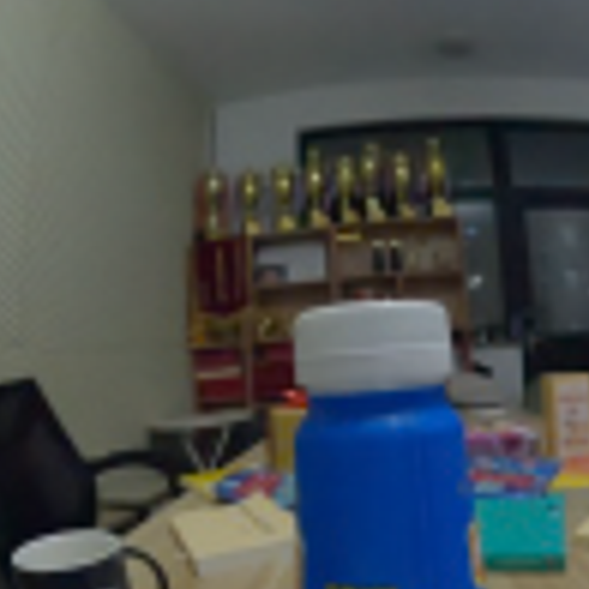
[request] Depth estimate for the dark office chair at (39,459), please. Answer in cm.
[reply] Approximately 141 centimeters
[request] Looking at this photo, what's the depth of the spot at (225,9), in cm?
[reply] Approximately 267 centimeters
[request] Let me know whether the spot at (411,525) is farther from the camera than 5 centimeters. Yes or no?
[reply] Yes
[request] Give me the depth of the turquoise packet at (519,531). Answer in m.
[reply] Approximately 0.48 meters
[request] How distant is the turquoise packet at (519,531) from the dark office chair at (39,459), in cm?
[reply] Approximately 141 centimeters
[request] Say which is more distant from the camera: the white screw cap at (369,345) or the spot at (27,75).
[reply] The spot at (27,75)
